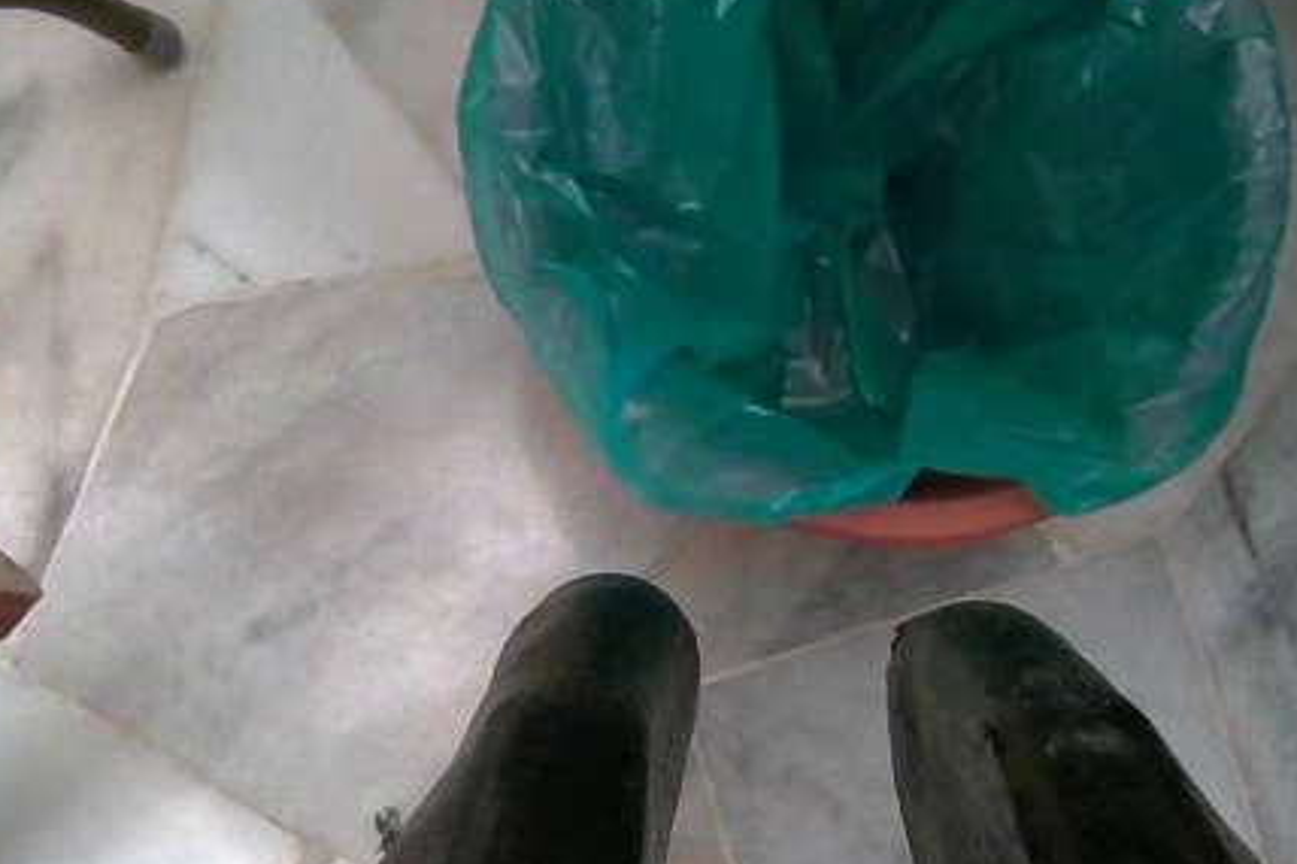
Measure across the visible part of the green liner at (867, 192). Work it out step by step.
Actual size ≈ 27.4 cm
Endpoints: (465, 192), (1289, 192)
Size in pixels = 1289 − 465 = 824 px
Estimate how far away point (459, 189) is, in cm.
65.0
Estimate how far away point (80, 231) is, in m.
0.635
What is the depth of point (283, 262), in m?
0.643
